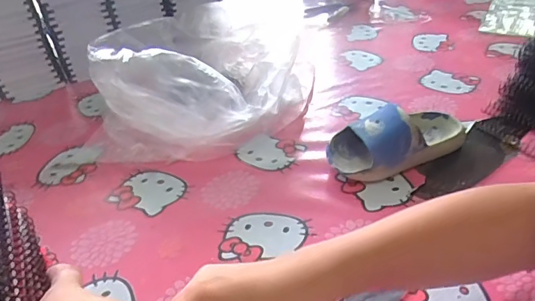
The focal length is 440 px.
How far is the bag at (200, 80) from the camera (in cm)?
64.4
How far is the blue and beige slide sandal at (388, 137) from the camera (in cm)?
52.8
